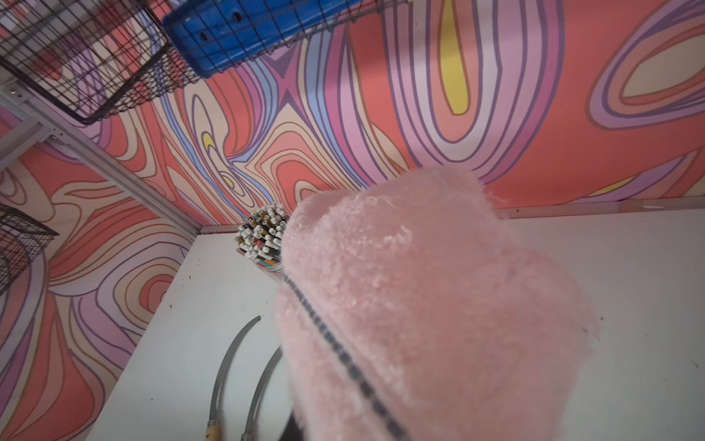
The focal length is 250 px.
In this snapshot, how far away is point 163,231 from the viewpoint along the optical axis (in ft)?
2.33

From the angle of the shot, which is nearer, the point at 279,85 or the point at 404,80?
the point at 404,80

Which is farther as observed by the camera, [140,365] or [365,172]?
[140,365]

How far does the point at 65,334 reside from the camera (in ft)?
1.72

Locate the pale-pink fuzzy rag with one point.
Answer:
(419,305)

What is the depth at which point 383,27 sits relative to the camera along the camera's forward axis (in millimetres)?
285

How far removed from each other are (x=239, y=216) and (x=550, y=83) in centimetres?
67.1

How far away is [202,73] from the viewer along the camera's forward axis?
16.5 cm

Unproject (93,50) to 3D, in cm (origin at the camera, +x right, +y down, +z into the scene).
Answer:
(-37.9, -24.3, 37.8)

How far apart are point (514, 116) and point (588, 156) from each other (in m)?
0.12

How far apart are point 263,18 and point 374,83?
0.22 metres

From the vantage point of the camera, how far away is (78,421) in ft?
1.75

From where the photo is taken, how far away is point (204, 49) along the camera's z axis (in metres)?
0.15

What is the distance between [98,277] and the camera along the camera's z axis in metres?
0.58

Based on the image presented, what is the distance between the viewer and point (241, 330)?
0.49m

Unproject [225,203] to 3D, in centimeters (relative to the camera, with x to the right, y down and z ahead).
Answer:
(-30.0, -4.1, 64.5)

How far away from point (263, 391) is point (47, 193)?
1.928 ft

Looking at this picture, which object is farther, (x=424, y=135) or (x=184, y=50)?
(x=424, y=135)
